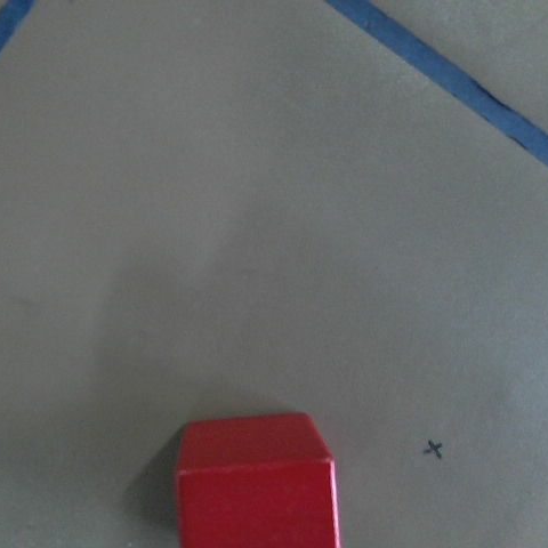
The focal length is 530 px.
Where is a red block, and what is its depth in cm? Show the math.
Position in the image: (256, 476)
Edges: (175, 489), (334, 479)
Apparent span = √((334 − 175)² + (489 − 479)²) = 159 px
Real span ≈ 4.9 cm
Depth = focal length × real span / apparent span = 530 × 4.9 / 159 = 16.3 cm
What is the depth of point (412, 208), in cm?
21.1
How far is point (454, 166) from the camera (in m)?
0.21
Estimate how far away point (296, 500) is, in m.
0.16
